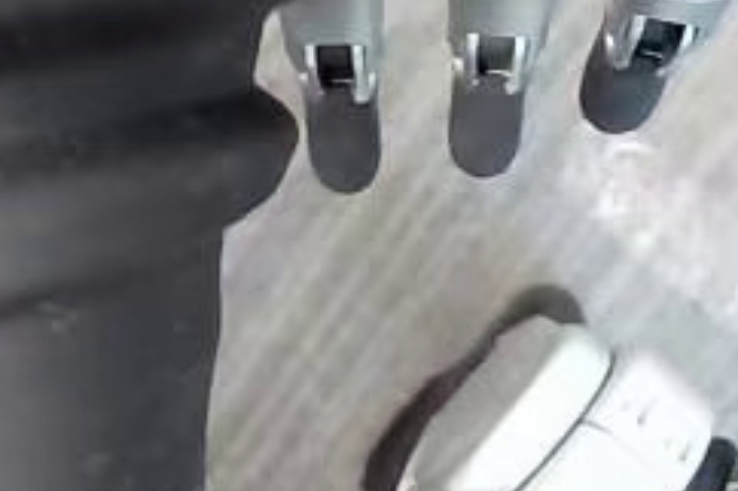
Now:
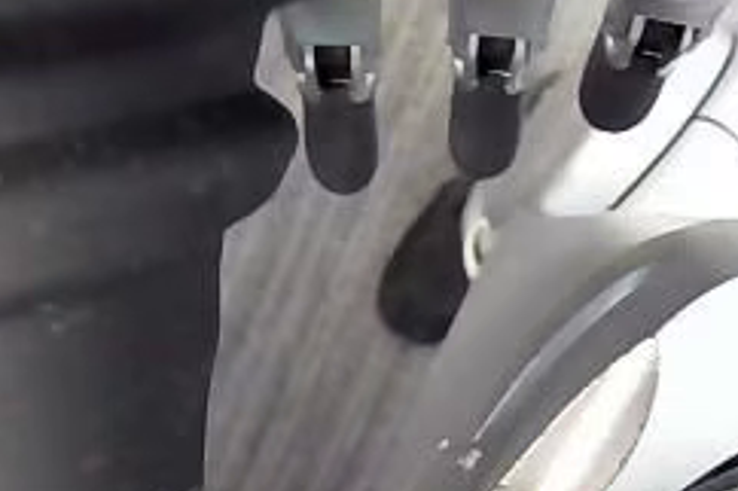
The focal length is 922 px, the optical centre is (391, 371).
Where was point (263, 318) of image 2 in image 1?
[233, 456]
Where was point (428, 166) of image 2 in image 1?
[414, 350]
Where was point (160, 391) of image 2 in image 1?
on the gripper
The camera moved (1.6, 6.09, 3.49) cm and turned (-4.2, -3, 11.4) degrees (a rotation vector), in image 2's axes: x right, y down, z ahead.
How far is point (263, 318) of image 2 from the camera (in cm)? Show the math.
Same point in image 1: (233, 456)
Lens distortion: small
With the camera's turn undone = (233, 456) rotated by (4.2, 3, -11.4) degrees = (296, 413)
Shift in y = 413 - 318 = 95 px
Pixels from centre = 413 - 371 = 42 px
Depth = (focal length * move down - pixels from centre * move ahead) / shift = (922 * 6.09 - 42 * 3.49) / 95 = (5614.98 - 146.58) / 95 = 5468.4 / 95 = 57.6 cm
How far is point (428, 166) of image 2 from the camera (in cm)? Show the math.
Same point in image 1: (414, 350)
Lens distortion: small
With the camera's turn undone = (414, 350) rotated by (4.2, 3, -11.4) degrees = (451, 273)
Shift in y = 273 - 166 = 107 px
Pixels from centre = 273 - 371 = -98 px
Depth = (focal length * move down - pixels from centre * move ahead) / shift = (922 * 6.09 - (-98) * 3.49) / 107 = (5614.98 - (-342.02)) / 107 = 5957 / 107 = 55.7 cm
